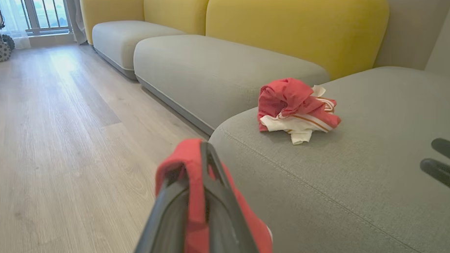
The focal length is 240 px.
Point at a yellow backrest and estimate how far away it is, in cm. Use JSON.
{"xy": [317, 24], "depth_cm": 113.4}
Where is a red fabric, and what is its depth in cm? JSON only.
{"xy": [285, 98], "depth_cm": 46.9}
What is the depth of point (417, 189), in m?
0.375
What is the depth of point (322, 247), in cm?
39.1
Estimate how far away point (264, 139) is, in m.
0.522
